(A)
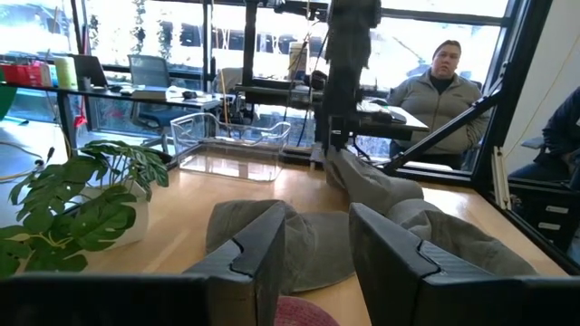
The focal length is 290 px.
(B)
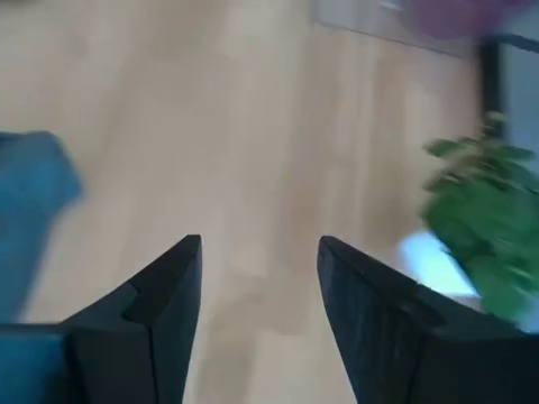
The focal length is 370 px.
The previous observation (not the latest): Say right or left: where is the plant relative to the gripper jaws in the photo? left
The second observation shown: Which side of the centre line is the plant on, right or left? right
